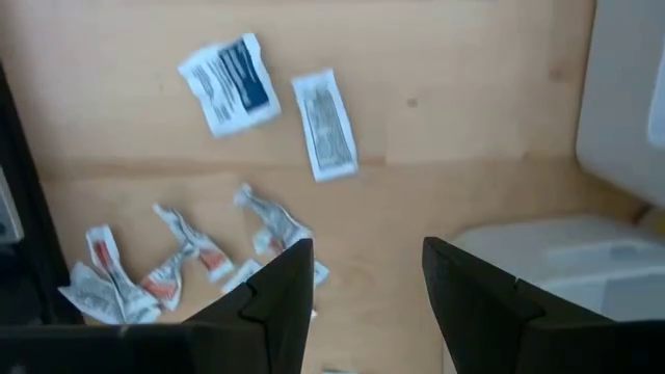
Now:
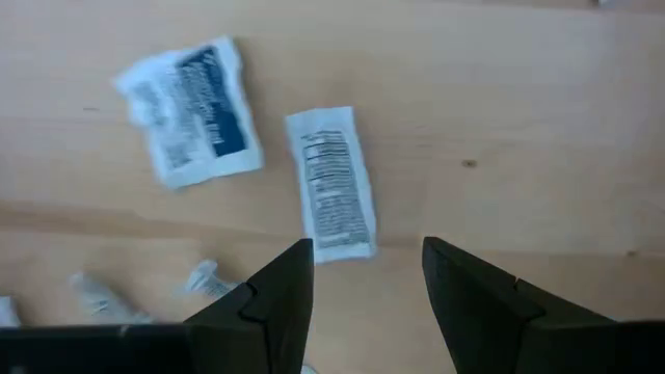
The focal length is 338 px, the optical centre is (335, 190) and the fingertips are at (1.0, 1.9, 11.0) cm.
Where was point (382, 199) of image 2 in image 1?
[359, 131]
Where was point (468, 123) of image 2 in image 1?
[407, 76]
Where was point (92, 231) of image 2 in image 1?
[165, 173]
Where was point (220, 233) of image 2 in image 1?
[253, 166]
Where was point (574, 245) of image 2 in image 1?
[487, 153]
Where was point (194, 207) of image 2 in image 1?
[234, 149]
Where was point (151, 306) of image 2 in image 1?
[208, 226]
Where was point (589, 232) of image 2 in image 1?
[496, 143]
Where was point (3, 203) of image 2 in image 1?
[103, 157]
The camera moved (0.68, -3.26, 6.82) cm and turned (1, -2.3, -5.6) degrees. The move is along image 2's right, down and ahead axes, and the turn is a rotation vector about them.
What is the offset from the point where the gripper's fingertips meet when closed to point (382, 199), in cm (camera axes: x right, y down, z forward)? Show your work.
Same point in image 1: (359, 131)
Lens distortion: small
With the camera's turn undone = (359, 131) rotated by (-1, 2.3, 5.6) degrees = (378, 140)
Shift in y = 140 - 199 = -59 px
Pixels from centre = 140 - 190 = -50 px
Depth = (focal length * move down - pixels from centre * move ahead) / shift = (338 * (-3.26) - (-50) * 6.82) / (-59) = (-1101.88 - (-341)) / (-59) = -760.88 / (-59) = 12.9 cm
Right of the camera = (x - centre x) * depth / focal length = (382 - 335) * 12.9 / 338 = 1.8 cm
Down from the camera = (y - centre y) * depth / focal length = (199 - 190) * 12.9 / 338 = 0.3 cm
From the fingertips = (right, down, depth) - fingertips = (1.8, 0.3, 12.9) - (1.0, 1.9, 11.0) = (0.8, -1.6, 1.9) cm
Is that point where the fingertips would close? no
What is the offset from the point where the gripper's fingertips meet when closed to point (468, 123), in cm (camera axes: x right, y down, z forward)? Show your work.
Same point in image 1: (407, 76)
Lens distortion: small
With the camera's turn undone = (407, 76) rotated by (-1, 2.3, 5.6) degrees = (431, 90)
Shift in x = 431 - 468 = -37 px
Pixels from centre = 431 - 335 = 96 px
Depth = (focal length * move right - pixels from centre * move ahead) / shift = (338 * 0.68 - 96 * 6.82) / (-37) = (229.84 - 654.72) / (-37) = -424.88 / (-37) = 11.5 cm
Right of the camera = (x - centre x) * depth / focal length = (468 - 335) * 11.5 / 338 = 4.5 cm
Down from the camera = (y - centre y) * depth / focal length = (123 - 190) * 11.5 / 338 = -2.3 cm
From the fingertips = (right, down, depth) - fingertips = (4.5, -2.3, 11.5) - (1.0, 1.9, 11.0) = (3.5, -4.2, 0.5) cm
Is that point where the fingertips would close? no
